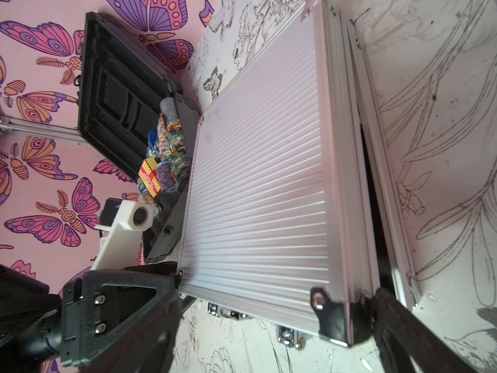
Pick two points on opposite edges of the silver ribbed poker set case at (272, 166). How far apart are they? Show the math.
Physical size ≈ 21.6 cm
Edges: (251, 61), (306, 333)
Size in pixels = √((306 − 251)² + (333 − 61)²) = 278 px
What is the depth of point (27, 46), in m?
0.471
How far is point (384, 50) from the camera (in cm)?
17.4
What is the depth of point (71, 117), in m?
0.676
